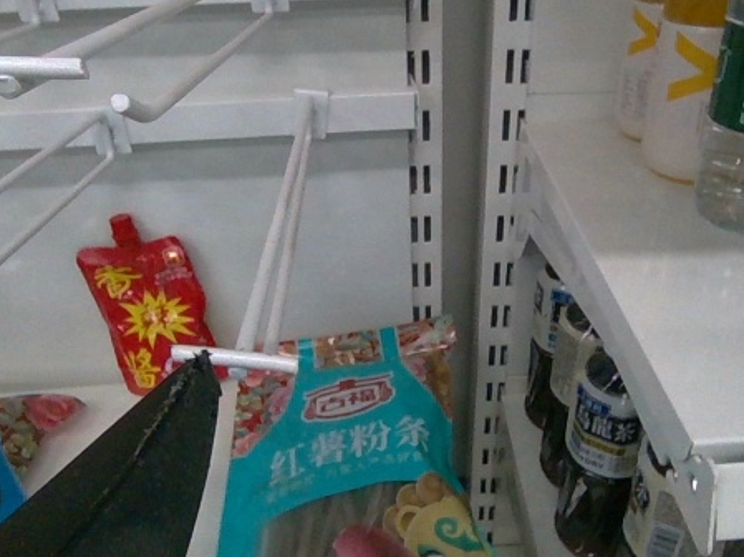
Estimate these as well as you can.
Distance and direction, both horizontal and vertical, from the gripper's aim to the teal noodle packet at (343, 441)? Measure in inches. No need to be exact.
3 inches to the left, then 13 inches down
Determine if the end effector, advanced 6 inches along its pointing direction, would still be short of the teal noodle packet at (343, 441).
yes
